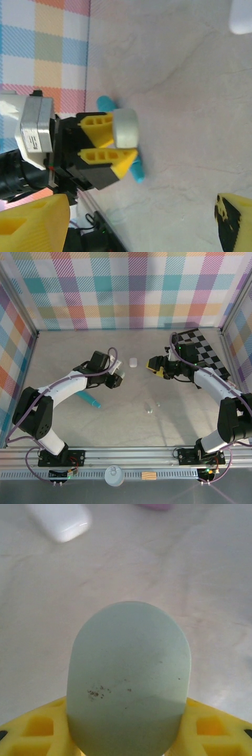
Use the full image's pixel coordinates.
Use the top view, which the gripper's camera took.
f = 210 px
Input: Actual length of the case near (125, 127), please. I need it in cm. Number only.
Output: 4
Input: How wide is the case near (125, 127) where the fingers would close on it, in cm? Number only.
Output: 3
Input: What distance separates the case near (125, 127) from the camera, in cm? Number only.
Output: 22
